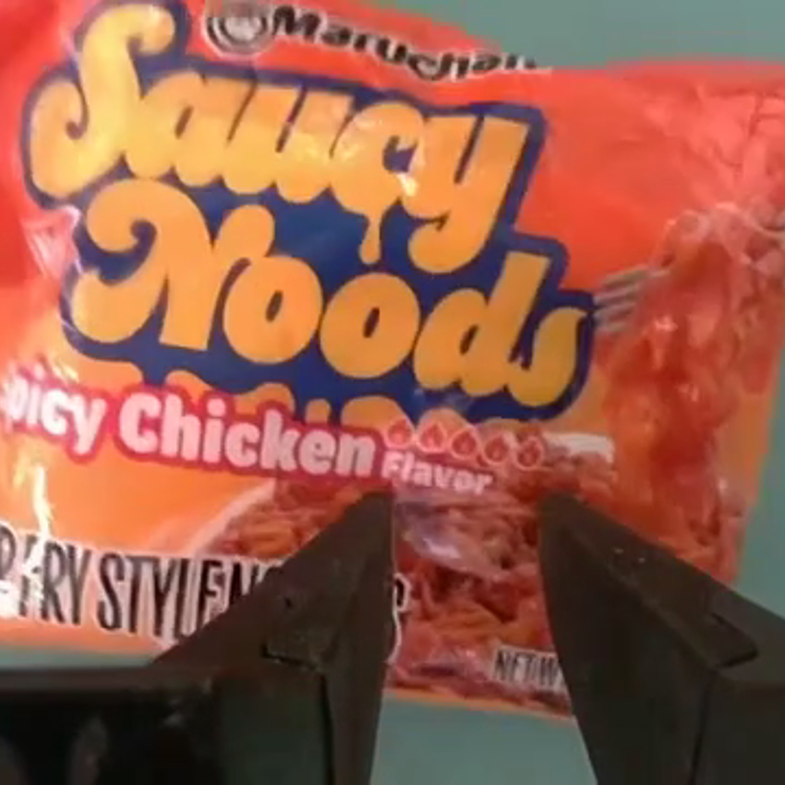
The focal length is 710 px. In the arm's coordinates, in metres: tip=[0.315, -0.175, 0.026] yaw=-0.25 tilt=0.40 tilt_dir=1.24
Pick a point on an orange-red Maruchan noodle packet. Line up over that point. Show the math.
Orange-red Maruchan noodle packet: at (380, 258)
Where the gripper would land: (468, 522)
Offset right in the picture ≈ -0.014 m
Offset up in the picture ≈ 0.037 m
Picture right, in the arm's axes = (cos(yaw), sin(yaw)) = (cos(-0.25), sin(-0.25)) = (0.969, -0.247)
Picture up, in the arm's axes = (-sin(yaw), cos(yaw)) = (0.247, 0.969)
Move = offset right × picture right + offset up × picture up = -0.014 × (0.969, -0.247) + 0.037 × (0.247, 0.969) = (-0.004, 0.039) m
New position = tip + move = (0.315, -0.175) + (-0.004, 0.039) = (0.311, -0.136) m
Length of the move = √((-0.004)² + 0.039²) = 0.039 m
Lined up before moving (within 0.02 m)? 0.039 ≥ 0.02, so no
